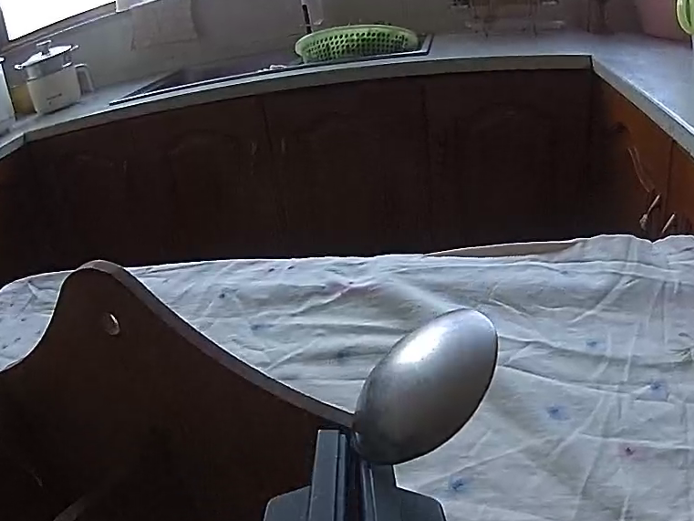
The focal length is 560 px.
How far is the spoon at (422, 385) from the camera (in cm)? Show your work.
True size ≈ 2.1 cm
Endpoints: (387, 352), (464, 425)
Size in pixels = √((464 - 387)² + (425 - 352)²) = 106 px
Distance from the camera = focal length · true size / size in pixels = 560 · 2.1 / 106 = 11.1 cm
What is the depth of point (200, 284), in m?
0.490
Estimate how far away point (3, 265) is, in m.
1.234
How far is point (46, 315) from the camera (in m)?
0.499
